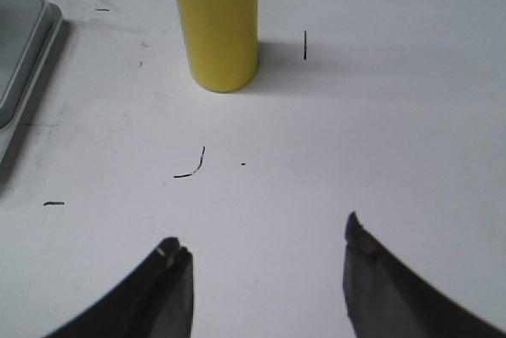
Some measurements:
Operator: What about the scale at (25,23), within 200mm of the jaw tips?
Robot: Nope.
